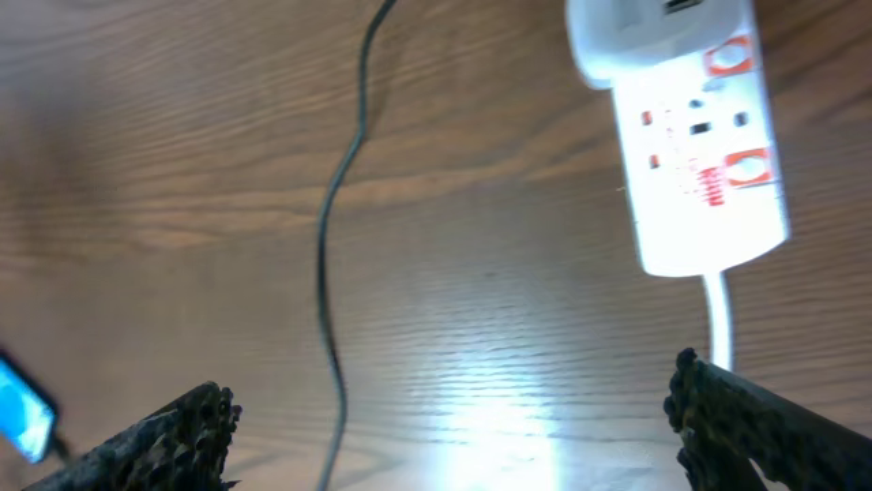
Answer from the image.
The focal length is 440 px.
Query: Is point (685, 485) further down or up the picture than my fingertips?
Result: Down.
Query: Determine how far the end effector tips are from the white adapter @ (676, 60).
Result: Roughly 18.7 centimetres.
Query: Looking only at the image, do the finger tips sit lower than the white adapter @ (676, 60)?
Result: Yes.
